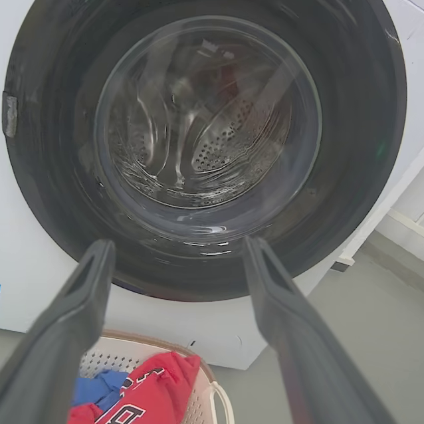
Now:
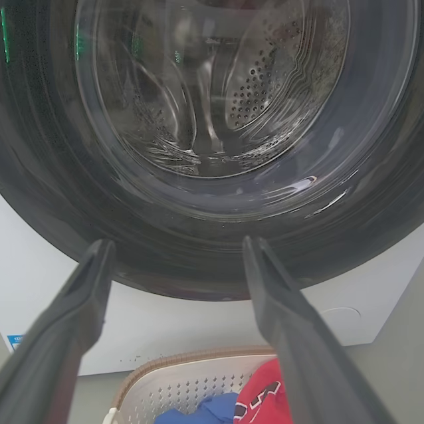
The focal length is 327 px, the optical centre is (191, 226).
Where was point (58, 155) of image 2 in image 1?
[64, 153]
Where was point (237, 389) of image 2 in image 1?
[130, 370]
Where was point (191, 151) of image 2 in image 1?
[155, 177]
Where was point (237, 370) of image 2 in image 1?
[136, 355]
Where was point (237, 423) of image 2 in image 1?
[122, 391]
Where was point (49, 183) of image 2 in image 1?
[50, 170]
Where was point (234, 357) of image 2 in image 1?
[136, 342]
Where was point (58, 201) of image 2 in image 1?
[50, 184]
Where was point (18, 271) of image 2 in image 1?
out of view
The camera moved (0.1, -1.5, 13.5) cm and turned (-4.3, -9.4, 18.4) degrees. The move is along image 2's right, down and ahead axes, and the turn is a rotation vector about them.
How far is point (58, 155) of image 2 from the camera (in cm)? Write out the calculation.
Same point in image 1: (64, 153)
Lens distortion: small
Corrected for the turn = (64, 153) rotated by (4.3, 9.4, -18.4) degrees = (101, 166)
Disparity in x = 101 - 58 = 43 px
Pixels from centre = 101 - 191 = -90 px
Depth = (focal length · move right - pixels from centre · move ahead) / disparity = (327 · 0.1 - (-90) · 13.5) / 43 = (32.7 - (-1215)) / 43 = 1247.7 / 43 = 29.0 cm
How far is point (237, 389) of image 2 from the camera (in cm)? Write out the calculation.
Same point in image 1: (130, 370)
Lens distortion: small
Corrected for the turn = (130, 370) rotated by (4.3, 9.4, -18.4) degrees = (227, 344)
Disparity in y = 344 - 389 = -45 px
Pixels from centre = 344 - 226 = 118 px
Depth = (focal length · move down - pixels from centre · move ahead) / disparity = (327 · (-1.5) - 118 · 13.5) / (-45) = (-490.5 - 1593) / (-45) = -2083.5 / (-45) = 46.3 cm
